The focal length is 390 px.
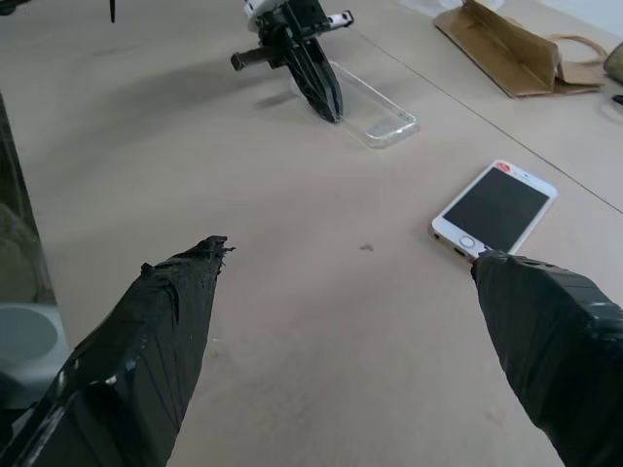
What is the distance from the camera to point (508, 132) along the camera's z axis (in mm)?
355

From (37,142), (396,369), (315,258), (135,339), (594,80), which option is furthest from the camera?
(594,80)

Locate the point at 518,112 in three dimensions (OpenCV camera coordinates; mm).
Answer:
(212, -121, 382)

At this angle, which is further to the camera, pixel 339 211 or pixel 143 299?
pixel 339 211

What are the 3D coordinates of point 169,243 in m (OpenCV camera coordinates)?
(-0.087, 0.007, 0.243)

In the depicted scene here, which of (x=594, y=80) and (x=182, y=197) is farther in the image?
(x=594, y=80)

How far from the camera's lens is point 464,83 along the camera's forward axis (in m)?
0.411

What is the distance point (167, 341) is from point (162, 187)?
0.228m

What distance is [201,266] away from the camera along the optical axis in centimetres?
8.8

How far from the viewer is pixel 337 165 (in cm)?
30.7

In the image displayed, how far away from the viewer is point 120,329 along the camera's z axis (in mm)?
61

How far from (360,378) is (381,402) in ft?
0.049

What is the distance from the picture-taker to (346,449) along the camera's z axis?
0.175 meters

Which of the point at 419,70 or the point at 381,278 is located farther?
the point at 419,70

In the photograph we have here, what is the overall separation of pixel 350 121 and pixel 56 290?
0.257 meters

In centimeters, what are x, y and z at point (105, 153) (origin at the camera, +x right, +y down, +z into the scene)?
(-15.5, -6.2, 29.4)

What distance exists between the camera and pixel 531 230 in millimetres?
275

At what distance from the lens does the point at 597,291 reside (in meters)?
0.067

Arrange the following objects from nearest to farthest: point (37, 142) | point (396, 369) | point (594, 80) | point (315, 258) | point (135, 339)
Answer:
point (135, 339) → point (396, 369) → point (315, 258) → point (37, 142) → point (594, 80)

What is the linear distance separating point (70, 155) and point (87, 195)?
0.050 meters

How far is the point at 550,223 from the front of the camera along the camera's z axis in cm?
28.2

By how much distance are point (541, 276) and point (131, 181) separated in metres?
0.270

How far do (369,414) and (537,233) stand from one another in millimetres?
186
